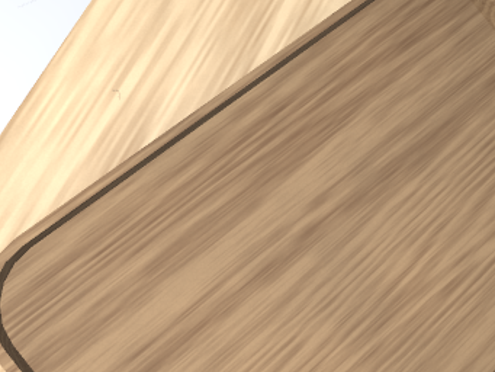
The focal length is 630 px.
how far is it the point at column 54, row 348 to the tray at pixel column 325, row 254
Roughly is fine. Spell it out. Four inches.
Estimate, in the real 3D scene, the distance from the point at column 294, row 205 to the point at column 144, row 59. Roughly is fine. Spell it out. Four inches.
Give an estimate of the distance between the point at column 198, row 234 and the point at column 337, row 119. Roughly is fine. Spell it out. Three inches.
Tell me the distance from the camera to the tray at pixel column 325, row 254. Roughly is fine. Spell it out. Eleven inches.
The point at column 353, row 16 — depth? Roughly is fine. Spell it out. Eleven inches.
